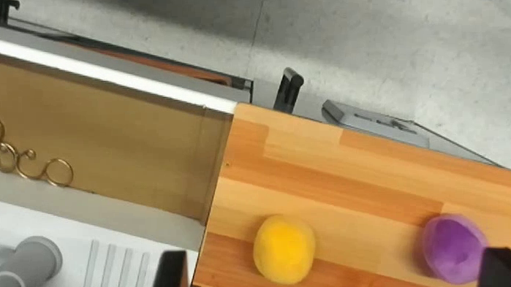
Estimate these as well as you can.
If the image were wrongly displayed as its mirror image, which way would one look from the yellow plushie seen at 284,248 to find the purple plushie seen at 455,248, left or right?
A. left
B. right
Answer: A.
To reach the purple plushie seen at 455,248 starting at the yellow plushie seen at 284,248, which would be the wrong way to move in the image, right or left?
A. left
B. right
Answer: A.
